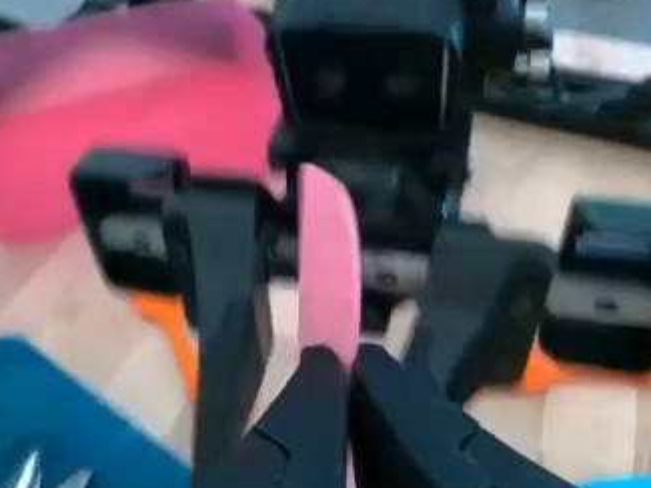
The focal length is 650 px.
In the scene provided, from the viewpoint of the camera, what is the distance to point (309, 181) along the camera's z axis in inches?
4.71

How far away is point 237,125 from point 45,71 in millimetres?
201

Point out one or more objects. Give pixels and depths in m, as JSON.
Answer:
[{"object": "blade", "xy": [327, 275], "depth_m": 0.109}]

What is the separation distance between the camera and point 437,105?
18.4 cm

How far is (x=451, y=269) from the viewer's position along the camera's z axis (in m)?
0.17

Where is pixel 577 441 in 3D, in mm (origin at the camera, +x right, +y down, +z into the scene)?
(137, 108, 361)

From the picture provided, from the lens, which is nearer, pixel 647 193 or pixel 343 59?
pixel 343 59

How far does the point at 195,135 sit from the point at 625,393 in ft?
1.21

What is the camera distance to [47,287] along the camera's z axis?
41.8 centimetres

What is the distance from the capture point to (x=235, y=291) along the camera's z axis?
17.6 cm

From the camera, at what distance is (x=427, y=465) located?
6.7cm

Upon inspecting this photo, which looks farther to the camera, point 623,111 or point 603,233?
point 623,111

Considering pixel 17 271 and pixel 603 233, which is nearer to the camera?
pixel 603 233

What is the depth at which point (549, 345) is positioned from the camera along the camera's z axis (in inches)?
8.15

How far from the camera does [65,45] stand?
0.54 metres

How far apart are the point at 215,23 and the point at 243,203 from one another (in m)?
0.45

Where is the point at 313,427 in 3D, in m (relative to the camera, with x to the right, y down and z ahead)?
(-0.002, 0.021, 0.075)

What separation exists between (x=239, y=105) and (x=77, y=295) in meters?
0.24
